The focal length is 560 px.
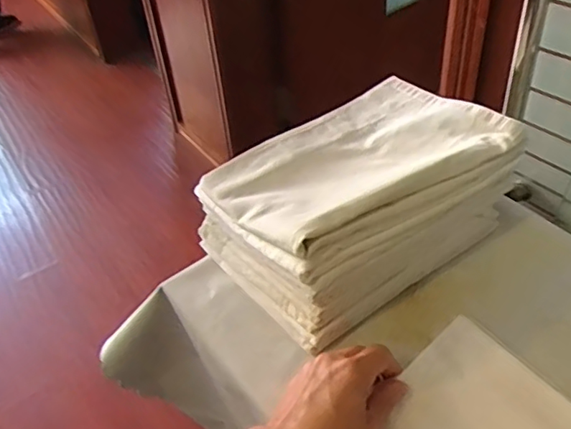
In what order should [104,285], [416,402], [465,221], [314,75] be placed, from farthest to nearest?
[314,75], [104,285], [465,221], [416,402]

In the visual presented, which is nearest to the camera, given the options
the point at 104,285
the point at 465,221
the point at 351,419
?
the point at 351,419

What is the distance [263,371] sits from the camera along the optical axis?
0.539 meters

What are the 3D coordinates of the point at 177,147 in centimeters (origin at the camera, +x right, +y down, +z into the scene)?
(-42.1, -26.1, 217.0)

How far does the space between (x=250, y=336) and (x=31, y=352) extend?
1.079 m

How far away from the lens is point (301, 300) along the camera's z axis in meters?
0.525

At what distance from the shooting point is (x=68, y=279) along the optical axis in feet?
5.055

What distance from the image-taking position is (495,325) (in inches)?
21.67

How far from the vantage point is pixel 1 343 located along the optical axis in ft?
4.738

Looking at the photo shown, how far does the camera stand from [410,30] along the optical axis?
1930 millimetres

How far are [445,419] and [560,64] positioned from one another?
414 mm

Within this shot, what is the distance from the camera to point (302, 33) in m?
1.764

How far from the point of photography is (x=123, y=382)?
2.345 feet

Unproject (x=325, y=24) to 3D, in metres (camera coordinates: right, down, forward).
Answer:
(0.128, -0.606, 1.776)

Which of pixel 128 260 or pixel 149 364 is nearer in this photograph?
pixel 149 364

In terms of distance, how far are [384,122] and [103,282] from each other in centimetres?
108.2

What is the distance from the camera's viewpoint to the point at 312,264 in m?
0.467

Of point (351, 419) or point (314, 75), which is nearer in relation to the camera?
point (351, 419)

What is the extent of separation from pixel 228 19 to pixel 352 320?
4.242ft

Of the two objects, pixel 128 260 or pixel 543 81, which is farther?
pixel 128 260

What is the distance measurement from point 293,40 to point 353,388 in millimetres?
1497

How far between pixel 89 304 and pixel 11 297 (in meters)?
0.250

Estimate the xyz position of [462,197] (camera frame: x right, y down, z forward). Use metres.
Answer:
(0.169, -0.016, 0.536)
